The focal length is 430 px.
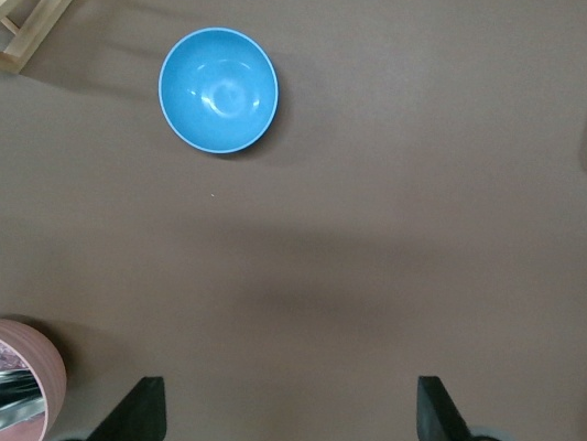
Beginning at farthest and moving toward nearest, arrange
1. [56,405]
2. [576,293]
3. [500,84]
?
[56,405]
[576,293]
[500,84]

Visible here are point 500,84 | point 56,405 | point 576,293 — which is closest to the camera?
point 500,84

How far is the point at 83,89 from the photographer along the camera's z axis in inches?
21.76

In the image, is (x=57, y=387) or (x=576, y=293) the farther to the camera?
(x=57, y=387)

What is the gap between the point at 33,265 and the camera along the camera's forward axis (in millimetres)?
605

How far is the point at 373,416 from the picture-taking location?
58.9 cm

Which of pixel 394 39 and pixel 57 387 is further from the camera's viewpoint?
pixel 57 387

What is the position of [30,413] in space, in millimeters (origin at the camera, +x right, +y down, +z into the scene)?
(-362, 266, 604)

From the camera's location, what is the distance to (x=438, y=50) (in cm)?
49.5

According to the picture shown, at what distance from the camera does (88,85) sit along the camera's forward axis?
1.807 feet

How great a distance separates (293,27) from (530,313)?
47.1 centimetres

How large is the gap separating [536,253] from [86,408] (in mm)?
666

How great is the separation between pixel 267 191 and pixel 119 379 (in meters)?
0.350

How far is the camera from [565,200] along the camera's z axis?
50.7cm

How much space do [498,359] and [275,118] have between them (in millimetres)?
433

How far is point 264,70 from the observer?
0.486 m

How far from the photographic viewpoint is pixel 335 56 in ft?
1.673

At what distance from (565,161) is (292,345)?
42.1 cm

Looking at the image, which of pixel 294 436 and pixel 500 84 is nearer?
pixel 500 84

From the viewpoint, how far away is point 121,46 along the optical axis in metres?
0.538

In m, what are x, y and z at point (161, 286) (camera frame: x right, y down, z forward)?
(-0.179, 0.089, 0.589)

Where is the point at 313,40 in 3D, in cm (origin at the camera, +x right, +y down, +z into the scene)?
(2.4, -21.5, 51.0)

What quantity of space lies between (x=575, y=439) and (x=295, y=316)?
42.6cm
